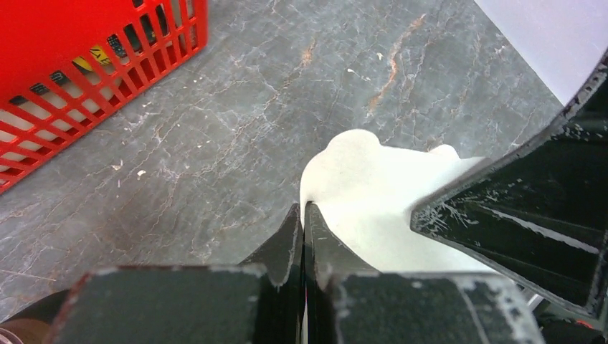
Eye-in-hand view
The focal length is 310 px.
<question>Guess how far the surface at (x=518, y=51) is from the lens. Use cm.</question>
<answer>43.7 cm</answer>
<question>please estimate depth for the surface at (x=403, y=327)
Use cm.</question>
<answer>3.0 cm</answer>
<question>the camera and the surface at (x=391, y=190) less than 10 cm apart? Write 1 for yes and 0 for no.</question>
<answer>0</answer>
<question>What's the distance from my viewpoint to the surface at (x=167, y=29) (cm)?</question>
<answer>27.9 cm</answer>
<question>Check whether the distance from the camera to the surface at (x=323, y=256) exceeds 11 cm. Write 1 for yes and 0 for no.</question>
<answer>0</answer>
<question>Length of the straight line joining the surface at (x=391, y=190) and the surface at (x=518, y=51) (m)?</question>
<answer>0.419 m</answer>
